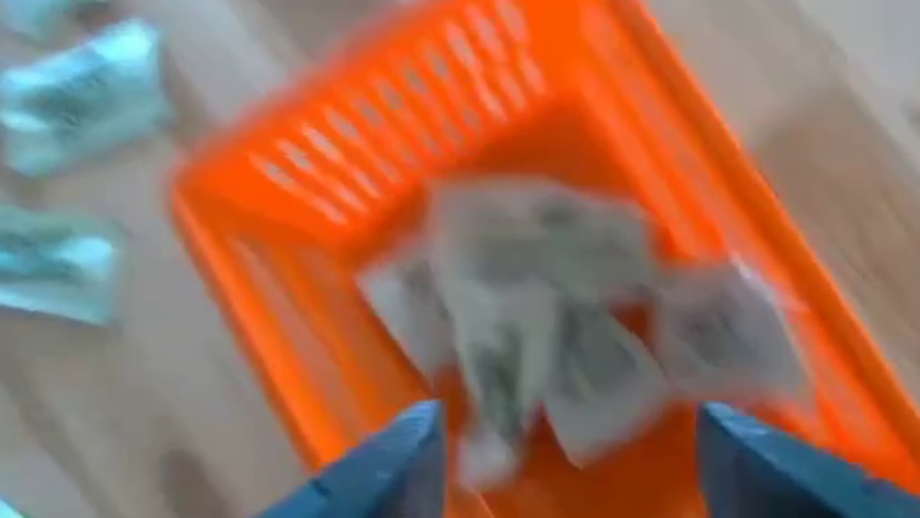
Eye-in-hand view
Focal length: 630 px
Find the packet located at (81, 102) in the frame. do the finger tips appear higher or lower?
lower
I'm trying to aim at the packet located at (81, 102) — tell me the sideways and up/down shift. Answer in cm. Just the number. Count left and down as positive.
16.0, -5.1
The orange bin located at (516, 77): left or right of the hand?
left
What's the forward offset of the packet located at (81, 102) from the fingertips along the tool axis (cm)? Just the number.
12.7
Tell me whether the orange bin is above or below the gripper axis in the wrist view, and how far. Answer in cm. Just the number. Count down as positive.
-5.8
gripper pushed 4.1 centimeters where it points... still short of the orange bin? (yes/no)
yes
